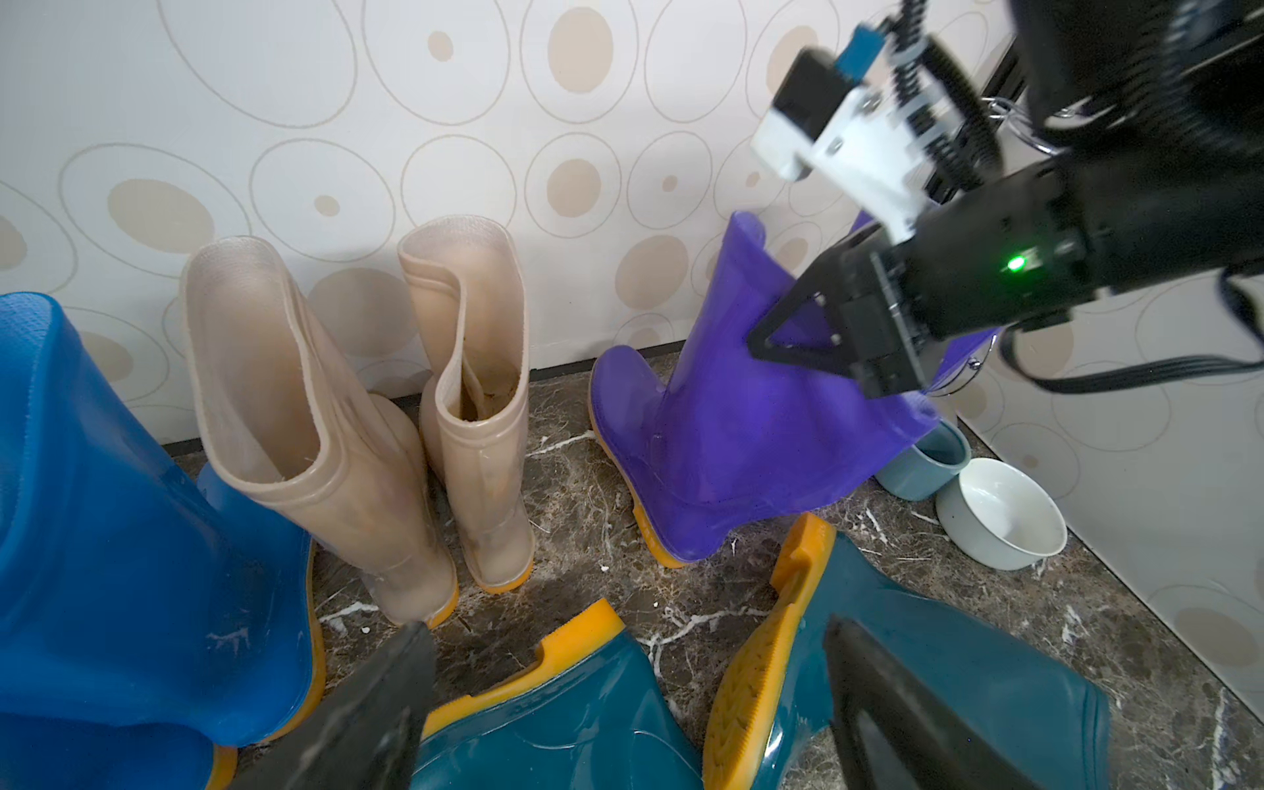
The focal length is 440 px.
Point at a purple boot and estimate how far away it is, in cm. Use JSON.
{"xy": [725, 438], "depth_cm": 31.2}
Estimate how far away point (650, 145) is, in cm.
45.6
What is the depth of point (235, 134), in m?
0.327
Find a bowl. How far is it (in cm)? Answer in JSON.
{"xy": [998, 512], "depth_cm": 51.6}
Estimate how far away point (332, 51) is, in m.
0.316
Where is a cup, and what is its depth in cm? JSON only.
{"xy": [923, 458], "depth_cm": 47.0}
